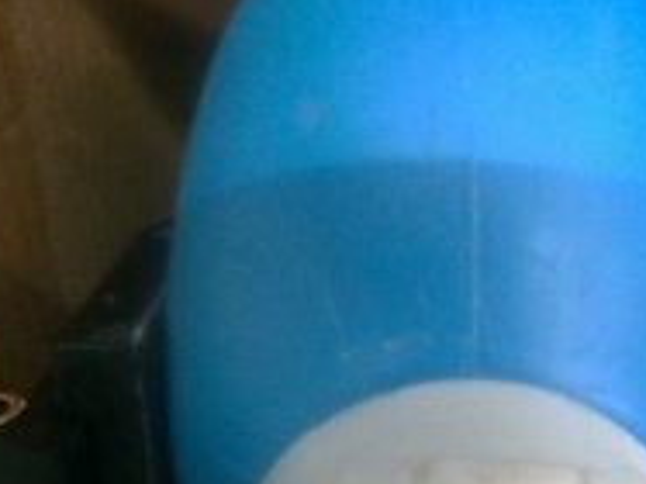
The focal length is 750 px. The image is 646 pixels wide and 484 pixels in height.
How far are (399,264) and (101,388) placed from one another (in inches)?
1.24

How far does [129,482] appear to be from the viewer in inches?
3.01

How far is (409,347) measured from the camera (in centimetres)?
6.6

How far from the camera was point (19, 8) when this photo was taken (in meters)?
0.089

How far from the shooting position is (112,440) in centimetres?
7.5

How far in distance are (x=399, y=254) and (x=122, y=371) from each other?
2.9cm

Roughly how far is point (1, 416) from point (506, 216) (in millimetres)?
49

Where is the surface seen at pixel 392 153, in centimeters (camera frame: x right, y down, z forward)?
(0.6, -0.8, 6.8)

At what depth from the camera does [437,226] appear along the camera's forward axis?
6.6cm

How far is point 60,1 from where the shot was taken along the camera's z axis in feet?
0.326

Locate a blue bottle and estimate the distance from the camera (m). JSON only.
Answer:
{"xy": [464, 191], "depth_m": 0.066}

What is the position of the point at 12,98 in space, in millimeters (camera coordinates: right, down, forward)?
(-36, -17, 89)

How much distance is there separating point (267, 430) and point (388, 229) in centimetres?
2.1

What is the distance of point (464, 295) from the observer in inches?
2.58

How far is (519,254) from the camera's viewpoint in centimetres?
6.6
